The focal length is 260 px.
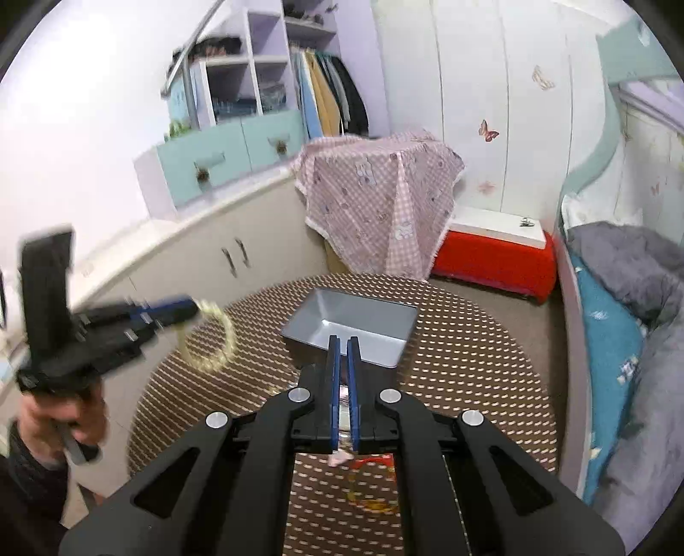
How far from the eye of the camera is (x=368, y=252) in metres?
1.145

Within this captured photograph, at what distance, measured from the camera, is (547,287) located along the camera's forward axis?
1.118 metres

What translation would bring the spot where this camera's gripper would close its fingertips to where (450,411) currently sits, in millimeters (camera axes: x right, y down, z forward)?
(123, 113, 124)

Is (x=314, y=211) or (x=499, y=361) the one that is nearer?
(x=499, y=361)

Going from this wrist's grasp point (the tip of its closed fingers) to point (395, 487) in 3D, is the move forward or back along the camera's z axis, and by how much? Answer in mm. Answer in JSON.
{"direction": "forward", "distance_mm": 65}

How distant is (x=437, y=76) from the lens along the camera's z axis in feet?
3.636

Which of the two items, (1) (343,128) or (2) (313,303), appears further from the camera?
(1) (343,128)

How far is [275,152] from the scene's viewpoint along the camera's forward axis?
1.060 metres

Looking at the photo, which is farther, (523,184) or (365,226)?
(523,184)

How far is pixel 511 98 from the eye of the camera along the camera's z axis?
95.4cm

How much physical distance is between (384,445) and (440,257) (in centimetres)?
146.4

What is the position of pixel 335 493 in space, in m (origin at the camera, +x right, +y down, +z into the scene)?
(-0.005, 0.211, 0.197)

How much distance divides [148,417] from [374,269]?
40.33 inches

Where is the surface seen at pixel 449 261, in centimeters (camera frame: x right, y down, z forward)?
(60.8, -9.4, 139.9)

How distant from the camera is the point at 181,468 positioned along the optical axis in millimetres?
46

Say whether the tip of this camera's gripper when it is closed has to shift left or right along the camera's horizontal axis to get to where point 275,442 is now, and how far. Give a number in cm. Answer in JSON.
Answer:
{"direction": "left", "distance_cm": 1.8}

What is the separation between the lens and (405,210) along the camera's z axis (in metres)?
0.929

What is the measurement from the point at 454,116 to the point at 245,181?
1.199 m

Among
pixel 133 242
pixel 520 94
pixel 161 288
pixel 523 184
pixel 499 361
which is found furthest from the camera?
pixel 523 184

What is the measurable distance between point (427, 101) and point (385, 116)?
0.279 meters

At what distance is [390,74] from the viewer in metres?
1.223

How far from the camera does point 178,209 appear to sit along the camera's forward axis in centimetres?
77.6

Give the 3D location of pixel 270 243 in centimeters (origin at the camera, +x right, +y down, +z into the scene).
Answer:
(-29.0, -14.6, 105.6)

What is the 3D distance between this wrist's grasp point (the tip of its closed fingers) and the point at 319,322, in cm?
24.5

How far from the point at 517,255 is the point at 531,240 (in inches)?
4.56

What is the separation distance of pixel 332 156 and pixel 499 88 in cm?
104.9

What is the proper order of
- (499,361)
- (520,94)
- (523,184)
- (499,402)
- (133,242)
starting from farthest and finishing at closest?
(523,184)
(520,94)
(133,242)
(499,361)
(499,402)
